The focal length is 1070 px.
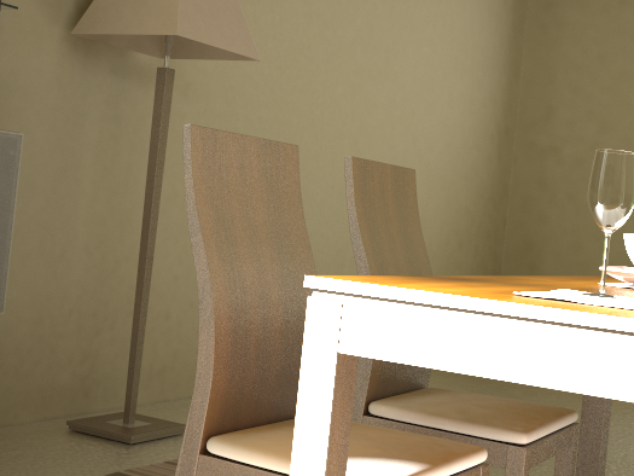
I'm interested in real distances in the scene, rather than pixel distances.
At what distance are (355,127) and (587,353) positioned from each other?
4.60 meters

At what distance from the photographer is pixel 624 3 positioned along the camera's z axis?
7382 millimetres

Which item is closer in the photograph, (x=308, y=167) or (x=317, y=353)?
(x=317, y=353)

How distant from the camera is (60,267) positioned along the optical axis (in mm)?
4151

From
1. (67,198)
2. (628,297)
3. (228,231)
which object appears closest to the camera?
(628,297)

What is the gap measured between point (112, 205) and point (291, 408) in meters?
2.37

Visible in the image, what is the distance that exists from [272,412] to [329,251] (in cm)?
368

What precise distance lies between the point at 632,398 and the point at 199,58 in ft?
10.6

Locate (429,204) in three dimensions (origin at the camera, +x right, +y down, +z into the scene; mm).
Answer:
(708, -209, 6714)

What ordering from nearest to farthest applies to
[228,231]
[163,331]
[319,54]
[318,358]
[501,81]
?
[318,358] < [228,231] < [163,331] < [319,54] < [501,81]

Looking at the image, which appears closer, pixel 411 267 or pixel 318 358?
pixel 318 358

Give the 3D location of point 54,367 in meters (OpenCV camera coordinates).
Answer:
(-0.98, 0.49, 4.18)

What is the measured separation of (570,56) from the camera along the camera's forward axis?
7.59m

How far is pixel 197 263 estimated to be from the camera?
194 centimetres

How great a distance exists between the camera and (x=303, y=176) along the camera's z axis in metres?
5.48

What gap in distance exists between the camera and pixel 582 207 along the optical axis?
750cm

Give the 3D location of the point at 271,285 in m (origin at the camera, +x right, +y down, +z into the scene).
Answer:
(-0.09, 0.09, 2.07)

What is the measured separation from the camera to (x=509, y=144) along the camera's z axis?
772 cm

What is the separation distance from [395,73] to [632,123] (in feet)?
6.89

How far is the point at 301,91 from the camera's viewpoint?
5.38m

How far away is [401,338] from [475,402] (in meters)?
1.01

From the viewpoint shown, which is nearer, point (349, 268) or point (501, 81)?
point (349, 268)

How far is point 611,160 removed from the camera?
1633 millimetres
